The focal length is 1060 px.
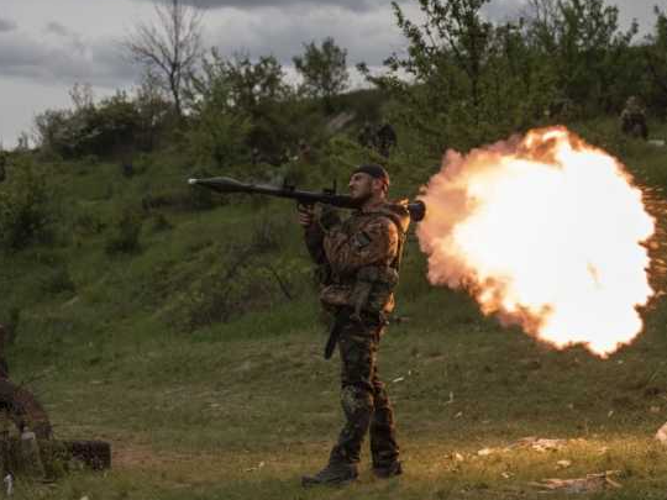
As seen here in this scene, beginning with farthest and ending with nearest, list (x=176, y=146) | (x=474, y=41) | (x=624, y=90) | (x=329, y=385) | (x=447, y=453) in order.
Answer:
(x=176, y=146)
(x=624, y=90)
(x=474, y=41)
(x=329, y=385)
(x=447, y=453)

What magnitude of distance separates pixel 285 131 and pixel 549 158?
3321 cm

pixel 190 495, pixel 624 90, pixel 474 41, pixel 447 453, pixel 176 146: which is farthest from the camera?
pixel 176 146

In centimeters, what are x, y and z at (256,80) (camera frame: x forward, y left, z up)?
(4590, 334, 732)

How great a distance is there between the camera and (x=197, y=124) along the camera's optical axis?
1747 inches

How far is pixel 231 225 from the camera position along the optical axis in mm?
35149

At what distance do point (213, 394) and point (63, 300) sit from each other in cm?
1582

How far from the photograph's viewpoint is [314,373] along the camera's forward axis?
18.8 meters

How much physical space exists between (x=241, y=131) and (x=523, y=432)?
2987 centimetres

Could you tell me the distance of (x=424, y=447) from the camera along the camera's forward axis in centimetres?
1184

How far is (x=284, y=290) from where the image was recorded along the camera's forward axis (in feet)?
85.1

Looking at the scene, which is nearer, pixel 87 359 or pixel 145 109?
pixel 87 359

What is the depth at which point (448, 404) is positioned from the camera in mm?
15641

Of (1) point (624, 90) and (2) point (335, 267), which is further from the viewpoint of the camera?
(1) point (624, 90)

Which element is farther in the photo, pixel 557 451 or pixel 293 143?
pixel 293 143

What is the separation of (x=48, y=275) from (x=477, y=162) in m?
25.3

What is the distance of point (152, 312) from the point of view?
2985cm

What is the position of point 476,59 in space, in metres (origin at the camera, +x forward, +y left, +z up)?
(22.19, -2.99, 3.99)

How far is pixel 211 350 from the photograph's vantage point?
22.4 m

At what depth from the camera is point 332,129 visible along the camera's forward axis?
48972 mm

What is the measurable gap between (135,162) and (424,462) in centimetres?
4319

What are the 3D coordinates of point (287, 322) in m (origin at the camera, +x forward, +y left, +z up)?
(23.93, 1.04, -1.64)

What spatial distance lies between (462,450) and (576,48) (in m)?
28.1
